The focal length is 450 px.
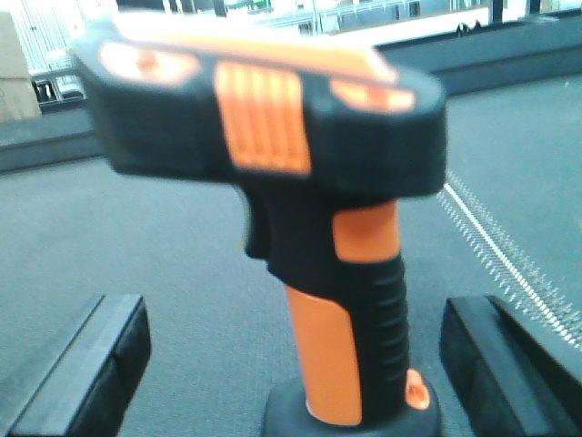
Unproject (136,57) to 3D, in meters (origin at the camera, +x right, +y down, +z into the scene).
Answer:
(-0.038, -0.037, 0.113)

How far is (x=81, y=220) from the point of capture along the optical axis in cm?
49.3

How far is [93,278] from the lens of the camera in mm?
378

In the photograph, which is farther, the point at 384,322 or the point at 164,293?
the point at 164,293

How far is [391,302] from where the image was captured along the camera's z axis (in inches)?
5.85

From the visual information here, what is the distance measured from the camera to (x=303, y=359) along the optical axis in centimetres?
16.6

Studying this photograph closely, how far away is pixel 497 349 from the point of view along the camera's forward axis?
0.098 m

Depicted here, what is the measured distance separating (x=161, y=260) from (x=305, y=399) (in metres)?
0.221

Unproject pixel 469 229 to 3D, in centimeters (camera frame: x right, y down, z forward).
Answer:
(14.1, 1.8, 35.9)

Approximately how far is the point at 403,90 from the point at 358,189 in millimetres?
29

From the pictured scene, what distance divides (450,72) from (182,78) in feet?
2.199

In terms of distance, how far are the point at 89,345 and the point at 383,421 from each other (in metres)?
0.122

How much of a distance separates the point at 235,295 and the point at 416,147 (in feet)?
0.763

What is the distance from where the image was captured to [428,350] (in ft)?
0.834

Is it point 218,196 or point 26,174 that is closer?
point 218,196

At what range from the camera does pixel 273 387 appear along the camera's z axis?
9.59 inches

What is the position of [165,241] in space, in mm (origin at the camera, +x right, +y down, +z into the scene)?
(-115, 32, 417)

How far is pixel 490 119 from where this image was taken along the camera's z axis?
602 mm

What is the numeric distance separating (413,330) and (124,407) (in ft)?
0.651

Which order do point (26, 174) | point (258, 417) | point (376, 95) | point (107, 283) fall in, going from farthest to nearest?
1. point (26, 174)
2. point (107, 283)
3. point (258, 417)
4. point (376, 95)

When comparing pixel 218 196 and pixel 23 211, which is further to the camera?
pixel 23 211

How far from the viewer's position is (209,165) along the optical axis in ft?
0.385

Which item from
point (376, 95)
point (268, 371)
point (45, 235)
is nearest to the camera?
point (376, 95)
